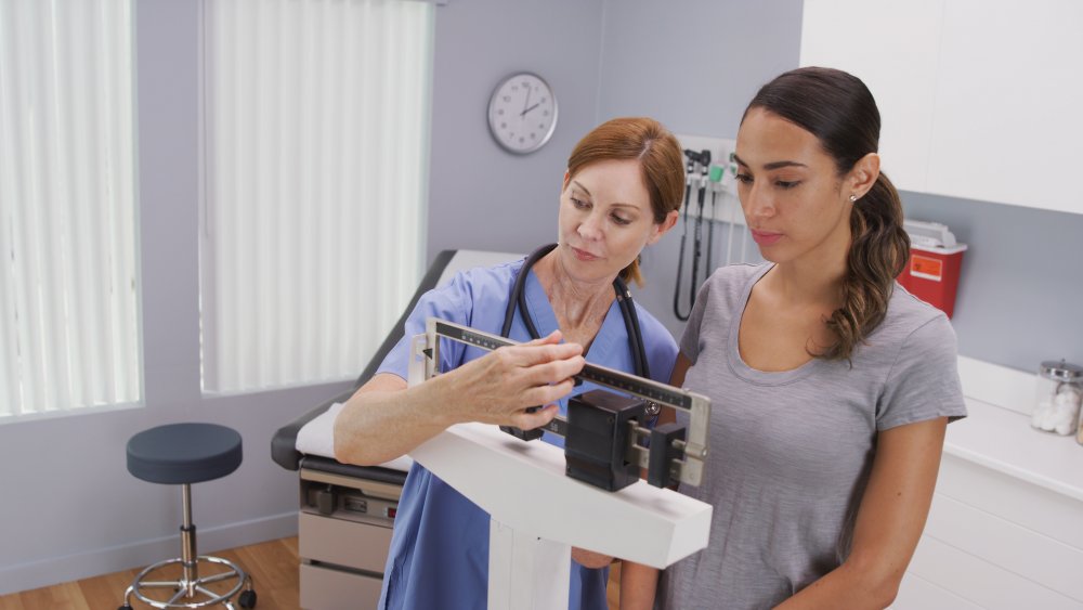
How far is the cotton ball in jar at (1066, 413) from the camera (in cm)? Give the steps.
Endpoints: (1066, 384), (1065, 435)
True size ≈ 12.4 cm
Apparent size = √((1066 - 1065)² + (435 - 384)²) = 51 px
Focal length ≈ 950 px
Distance from the camera = focal length × true size / apparent size = 950 × 12.4 / 51 = 231.0 cm
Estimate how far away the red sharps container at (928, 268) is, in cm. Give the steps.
Endpoints: (939, 223), (924, 301)
True size ≈ 21.6 cm
Apparent size = √((939 - 924)² + (301 - 223)²) = 79 px
Distance from the camera = focal length × true size / apparent size = 950 × 21.6 / 79 = 259.7 cm
